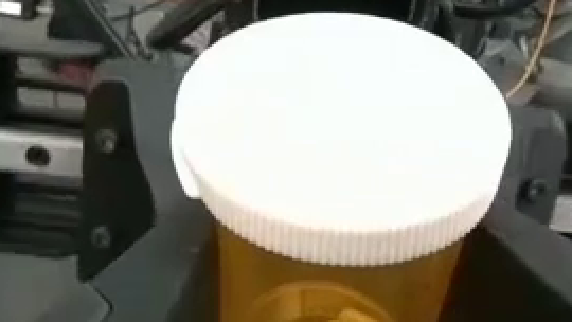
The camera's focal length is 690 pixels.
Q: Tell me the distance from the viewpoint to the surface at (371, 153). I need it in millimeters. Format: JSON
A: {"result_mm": 84}
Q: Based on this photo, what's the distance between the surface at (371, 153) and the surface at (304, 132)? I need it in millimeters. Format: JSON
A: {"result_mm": 9}
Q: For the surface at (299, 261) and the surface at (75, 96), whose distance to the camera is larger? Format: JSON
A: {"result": "surface at (75, 96)"}
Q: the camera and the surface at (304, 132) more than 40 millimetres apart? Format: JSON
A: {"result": true}
